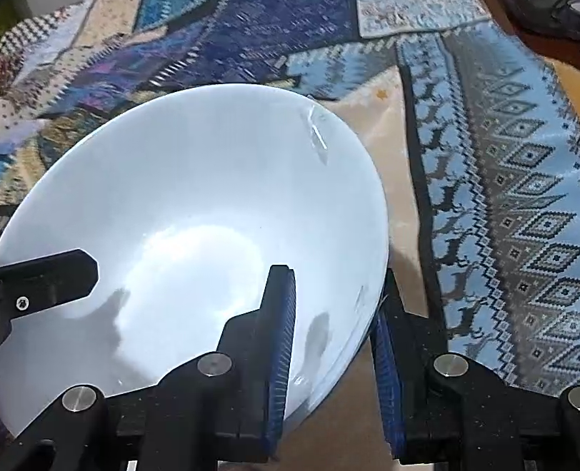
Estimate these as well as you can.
What's the camera's distance to the bowl at pixel <193, 188>? Answer in mm.
Answer:
180
What's the camera's distance to the spot at <476, 23>? Answer in mm.
Answer:
332
What's the camera's distance to the spot at <446, 427>? Answer in mm.
Answer:
68
What's the camera's distance to the spot at <99, 122>? Answer in mm.
Answer:
349
What's the camera's distance to the spot at <196, 124>? Answer in mm.
Answer:
172
What's the camera's distance to the spot at <482, 129>? Answer in mm.
Answer:
195
Is the camera more than 2000 mm away from the spot at <20, 28>? Answer yes or no.
Answer:
no
